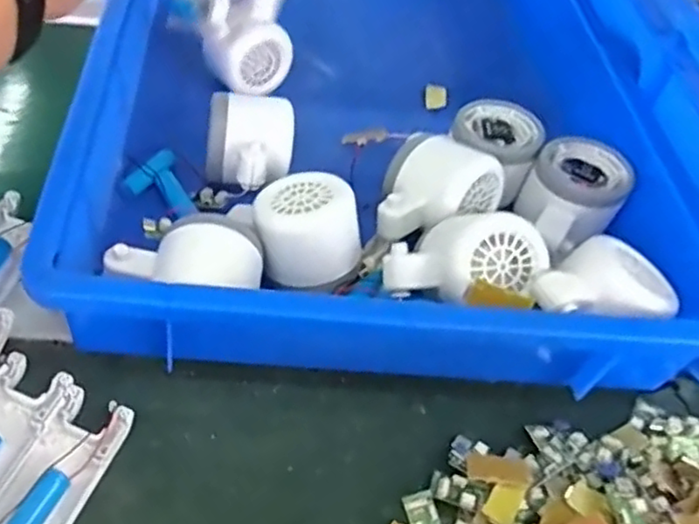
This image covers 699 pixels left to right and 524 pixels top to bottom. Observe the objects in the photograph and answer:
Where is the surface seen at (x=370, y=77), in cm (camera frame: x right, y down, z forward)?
(1.3, -15.4, 58.5)

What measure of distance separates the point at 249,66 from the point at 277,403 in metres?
0.268

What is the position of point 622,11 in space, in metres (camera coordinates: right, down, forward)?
(0.201, -0.187, 0.565)

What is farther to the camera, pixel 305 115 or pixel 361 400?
pixel 305 115

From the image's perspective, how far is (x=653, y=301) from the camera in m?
0.371

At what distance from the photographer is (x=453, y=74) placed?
0.606 m

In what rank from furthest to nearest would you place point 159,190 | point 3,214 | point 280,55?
1. point 280,55
2. point 159,190
3. point 3,214

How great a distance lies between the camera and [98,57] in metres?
0.410

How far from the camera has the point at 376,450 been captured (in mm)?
354

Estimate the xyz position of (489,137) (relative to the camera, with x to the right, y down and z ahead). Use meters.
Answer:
(0.088, -0.080, 0.469)

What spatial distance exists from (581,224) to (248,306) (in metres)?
0.231

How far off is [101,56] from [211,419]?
240 millimetres

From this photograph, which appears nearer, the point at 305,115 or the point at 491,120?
the point at 491,120

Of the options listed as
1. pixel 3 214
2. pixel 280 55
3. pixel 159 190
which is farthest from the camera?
pixel 280 55

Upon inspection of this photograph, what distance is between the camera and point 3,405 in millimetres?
323

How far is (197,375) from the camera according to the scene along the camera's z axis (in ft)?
1.179

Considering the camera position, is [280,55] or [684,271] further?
[280,55]

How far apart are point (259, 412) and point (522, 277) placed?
6.26 inches

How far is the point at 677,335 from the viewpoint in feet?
1.135

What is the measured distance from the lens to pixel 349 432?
1.174ft

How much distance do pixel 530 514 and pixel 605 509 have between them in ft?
0.110

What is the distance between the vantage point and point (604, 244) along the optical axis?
1.289 feet

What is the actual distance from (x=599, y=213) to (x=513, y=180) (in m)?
0.058
